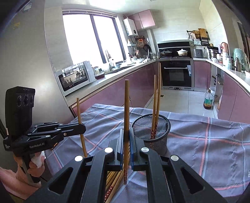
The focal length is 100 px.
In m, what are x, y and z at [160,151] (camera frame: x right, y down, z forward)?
(0.082, 0.103, 0.200)

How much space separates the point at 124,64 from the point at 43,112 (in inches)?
69.52

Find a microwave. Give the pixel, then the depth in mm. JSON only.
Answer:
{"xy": [75, 76], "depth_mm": 807}

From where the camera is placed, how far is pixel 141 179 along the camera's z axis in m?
0.180

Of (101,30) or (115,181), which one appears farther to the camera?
(101,30)

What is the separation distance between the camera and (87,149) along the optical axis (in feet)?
0.998

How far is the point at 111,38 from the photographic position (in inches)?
70.28

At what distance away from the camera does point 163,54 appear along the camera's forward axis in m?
1.965

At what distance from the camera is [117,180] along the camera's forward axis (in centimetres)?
18.8

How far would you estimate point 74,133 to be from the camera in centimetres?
14.7

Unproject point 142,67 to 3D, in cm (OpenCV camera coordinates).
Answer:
(29.7, -69.9, 153.1)

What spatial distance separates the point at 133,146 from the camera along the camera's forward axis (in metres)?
0.086

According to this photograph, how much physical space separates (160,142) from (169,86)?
2378 millimetres

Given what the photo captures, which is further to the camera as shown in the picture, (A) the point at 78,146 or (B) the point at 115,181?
(A) the point at 78,146

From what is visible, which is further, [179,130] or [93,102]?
[93,102]

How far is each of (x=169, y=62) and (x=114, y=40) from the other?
1.392m

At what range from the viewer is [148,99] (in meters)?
1.842

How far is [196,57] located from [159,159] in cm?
240.9
